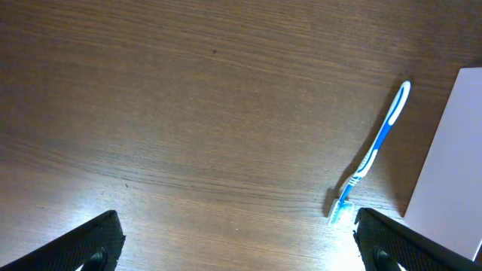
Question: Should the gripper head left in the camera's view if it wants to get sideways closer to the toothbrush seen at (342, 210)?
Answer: No.

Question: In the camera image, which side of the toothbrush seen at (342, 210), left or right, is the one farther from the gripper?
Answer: Right.

